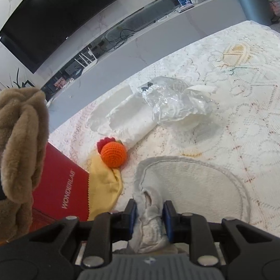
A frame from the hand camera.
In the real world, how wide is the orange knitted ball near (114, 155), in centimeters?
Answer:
4.2 cm
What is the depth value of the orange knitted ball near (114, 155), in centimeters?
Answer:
30.0 cm
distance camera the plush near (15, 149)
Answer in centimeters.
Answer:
9.9 cm
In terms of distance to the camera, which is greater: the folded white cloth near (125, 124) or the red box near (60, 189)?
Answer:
the folded white cloth
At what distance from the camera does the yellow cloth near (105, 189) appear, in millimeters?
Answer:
298 mm
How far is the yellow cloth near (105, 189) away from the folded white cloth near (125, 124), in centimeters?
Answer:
11.9 cm
